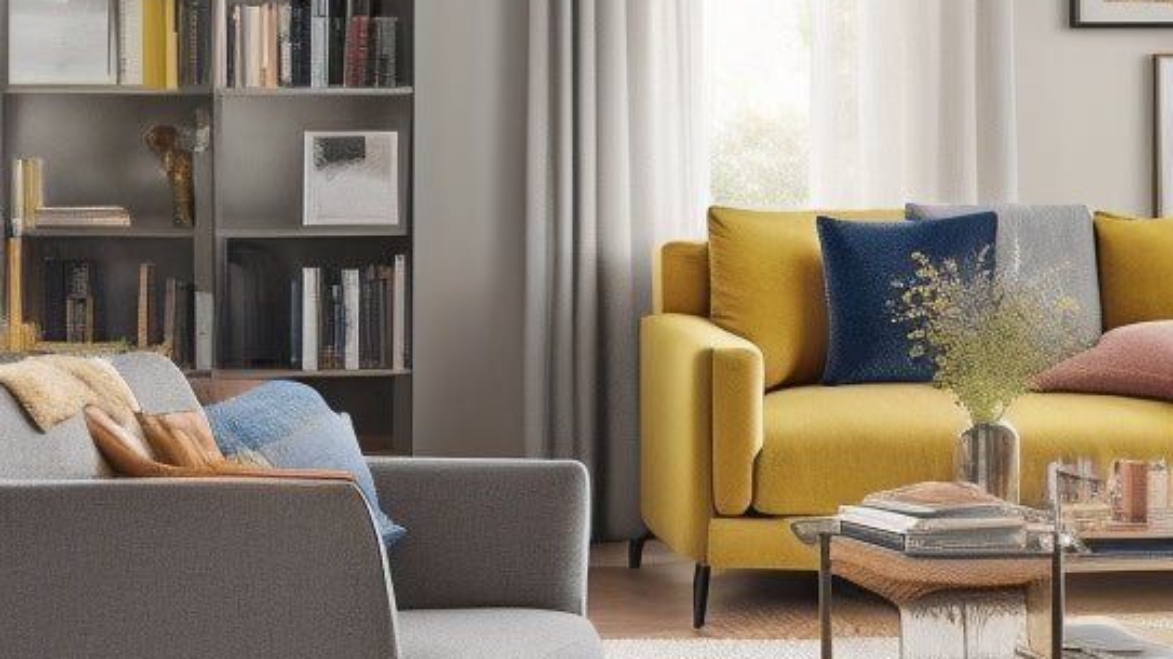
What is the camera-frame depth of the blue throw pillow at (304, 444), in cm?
307.2
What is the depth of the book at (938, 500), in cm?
341.8
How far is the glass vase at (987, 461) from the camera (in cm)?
372.3
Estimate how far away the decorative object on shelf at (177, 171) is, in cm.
560.2
